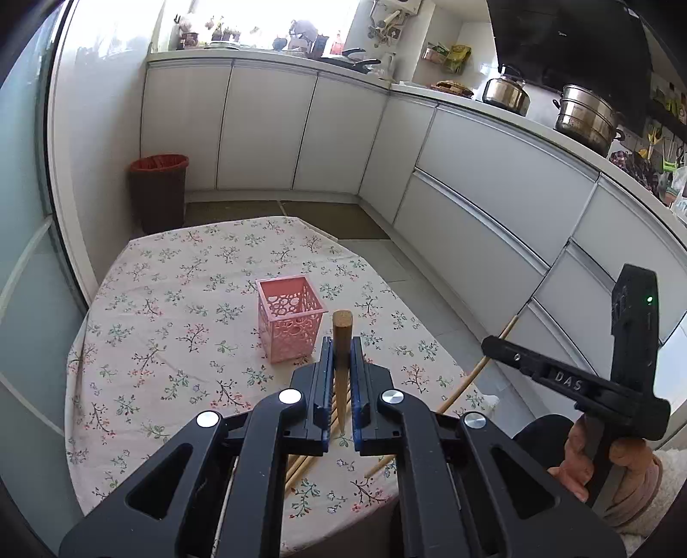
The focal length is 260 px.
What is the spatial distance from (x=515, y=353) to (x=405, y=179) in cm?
113.0

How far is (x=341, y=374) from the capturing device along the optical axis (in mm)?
119

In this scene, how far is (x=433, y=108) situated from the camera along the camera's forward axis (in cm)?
91.4

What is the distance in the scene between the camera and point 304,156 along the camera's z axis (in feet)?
4.064

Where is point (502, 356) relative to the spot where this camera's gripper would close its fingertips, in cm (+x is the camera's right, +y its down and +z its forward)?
(12.8, 2.7, 5.1)

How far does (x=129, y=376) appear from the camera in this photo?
26.5cm

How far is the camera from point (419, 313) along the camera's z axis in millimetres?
959

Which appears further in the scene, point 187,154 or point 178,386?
point 187,154

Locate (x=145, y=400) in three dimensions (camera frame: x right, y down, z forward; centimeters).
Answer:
(-26.5, 15.9, 25.2)

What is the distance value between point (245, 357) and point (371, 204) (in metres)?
1.229

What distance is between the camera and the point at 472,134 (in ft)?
2.566

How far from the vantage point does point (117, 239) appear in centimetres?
70.3

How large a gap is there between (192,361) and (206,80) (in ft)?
3.724

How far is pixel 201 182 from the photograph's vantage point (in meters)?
1.096

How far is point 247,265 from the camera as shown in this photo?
20.39 inches

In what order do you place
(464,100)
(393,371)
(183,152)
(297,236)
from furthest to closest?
(183,152)
(464,100)
(297,236)
(393,371)

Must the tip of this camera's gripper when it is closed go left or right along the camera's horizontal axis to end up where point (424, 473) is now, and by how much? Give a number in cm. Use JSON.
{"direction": "right", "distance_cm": 2.0}

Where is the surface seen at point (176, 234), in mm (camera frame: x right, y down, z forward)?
(-390, -107, 521)

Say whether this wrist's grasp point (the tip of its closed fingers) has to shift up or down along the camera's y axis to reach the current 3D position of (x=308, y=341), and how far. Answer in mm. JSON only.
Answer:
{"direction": "down", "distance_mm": 49}

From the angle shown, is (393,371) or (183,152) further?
(183,152)

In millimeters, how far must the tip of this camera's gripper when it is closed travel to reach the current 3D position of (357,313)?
366

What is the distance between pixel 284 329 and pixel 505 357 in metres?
0.247

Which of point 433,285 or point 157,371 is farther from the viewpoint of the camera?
point 433,285

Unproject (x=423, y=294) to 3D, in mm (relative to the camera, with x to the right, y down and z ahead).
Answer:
(328, 57, 1062)

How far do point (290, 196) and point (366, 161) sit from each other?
0.470m

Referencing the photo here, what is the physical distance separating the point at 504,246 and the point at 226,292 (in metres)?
0.808

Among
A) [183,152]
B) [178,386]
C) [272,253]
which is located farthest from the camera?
[183,152]
